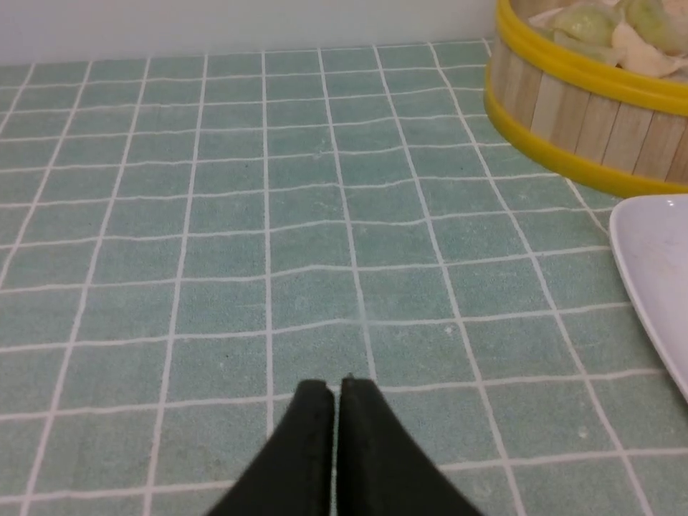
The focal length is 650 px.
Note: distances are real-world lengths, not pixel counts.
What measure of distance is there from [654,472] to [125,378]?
0.741ft

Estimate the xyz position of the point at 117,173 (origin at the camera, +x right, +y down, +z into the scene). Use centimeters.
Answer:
(-14.5, -5.4, 41.2)

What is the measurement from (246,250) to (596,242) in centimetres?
19.5

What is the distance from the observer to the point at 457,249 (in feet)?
1.188

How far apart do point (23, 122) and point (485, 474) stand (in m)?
0.392

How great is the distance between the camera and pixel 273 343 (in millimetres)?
307

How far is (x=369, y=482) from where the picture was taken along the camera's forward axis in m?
0.080

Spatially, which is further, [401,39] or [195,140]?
[401,39]

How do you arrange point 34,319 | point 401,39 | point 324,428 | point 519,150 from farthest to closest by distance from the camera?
point 401,39 → point 519,150 → point 34,319 → point 324,428

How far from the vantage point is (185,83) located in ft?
1.660

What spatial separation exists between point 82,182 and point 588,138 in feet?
1.019

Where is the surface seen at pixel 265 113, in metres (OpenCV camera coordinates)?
(-0.057, -0.106, 0.472)

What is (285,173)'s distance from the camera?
16.37 inches

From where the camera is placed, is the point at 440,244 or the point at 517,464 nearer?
the point at 517,464

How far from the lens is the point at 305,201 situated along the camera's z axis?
15.50 inches

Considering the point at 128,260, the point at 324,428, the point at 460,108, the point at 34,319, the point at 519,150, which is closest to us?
the point at 324,428

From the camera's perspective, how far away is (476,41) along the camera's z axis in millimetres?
565

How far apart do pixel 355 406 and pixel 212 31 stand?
498mm

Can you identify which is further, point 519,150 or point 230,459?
point 519,150

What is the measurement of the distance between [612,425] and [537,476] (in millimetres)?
44

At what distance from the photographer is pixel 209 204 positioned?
38.9 centimetres

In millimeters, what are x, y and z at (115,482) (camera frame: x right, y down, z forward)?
(-90, 88, 251)

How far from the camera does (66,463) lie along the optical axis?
0.844 feet
